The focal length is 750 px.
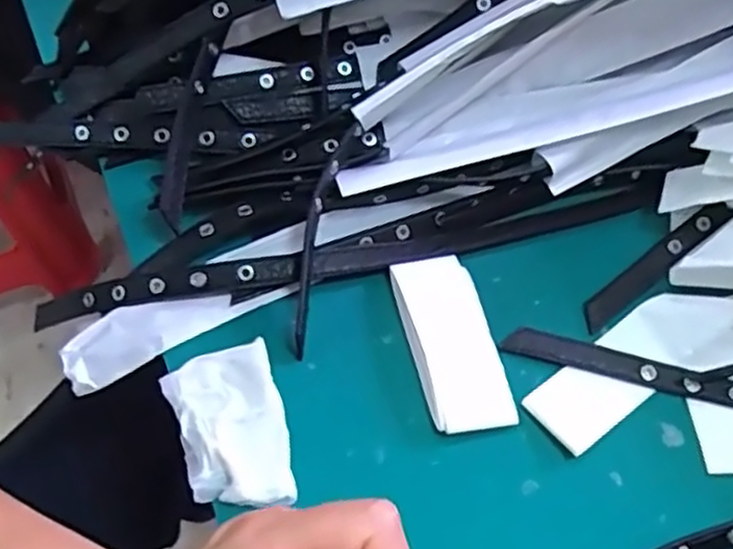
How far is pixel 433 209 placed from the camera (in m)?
0.533

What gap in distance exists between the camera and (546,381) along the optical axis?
18.85 inches

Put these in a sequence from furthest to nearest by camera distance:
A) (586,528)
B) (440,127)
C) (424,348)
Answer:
(440,127), (424,348), (586,528)

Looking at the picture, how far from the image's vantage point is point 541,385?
475 millimetres

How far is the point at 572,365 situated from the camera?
48.7 cm

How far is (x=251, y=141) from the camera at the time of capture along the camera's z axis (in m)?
0.545

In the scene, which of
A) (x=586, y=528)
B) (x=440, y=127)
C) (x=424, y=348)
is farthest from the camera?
(x=440, y=127)

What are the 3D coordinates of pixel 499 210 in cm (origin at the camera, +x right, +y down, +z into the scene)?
(9.6, -4.6, 53.9)

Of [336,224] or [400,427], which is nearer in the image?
[400,427]

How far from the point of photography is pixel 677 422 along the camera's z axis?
0.475 metres

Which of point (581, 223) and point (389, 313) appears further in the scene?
point (581, 223)

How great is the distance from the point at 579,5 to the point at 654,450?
30.1cm

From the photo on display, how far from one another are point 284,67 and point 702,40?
0.318 meters

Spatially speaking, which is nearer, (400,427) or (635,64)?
(400,427)

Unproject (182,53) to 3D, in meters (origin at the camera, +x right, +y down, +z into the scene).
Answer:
(-0.130, -0.156, 0.529)

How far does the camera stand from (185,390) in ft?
1.498

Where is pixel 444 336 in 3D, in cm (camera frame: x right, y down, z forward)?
(5.1, 4.0, 48.8)

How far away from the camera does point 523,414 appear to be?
1.530 ft

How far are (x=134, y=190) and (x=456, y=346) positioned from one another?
258 millimetres

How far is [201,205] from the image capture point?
51.1 centimetres

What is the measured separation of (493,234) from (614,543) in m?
0.217

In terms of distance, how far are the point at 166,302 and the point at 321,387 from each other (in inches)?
4.59

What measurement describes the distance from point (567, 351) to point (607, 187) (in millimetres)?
140
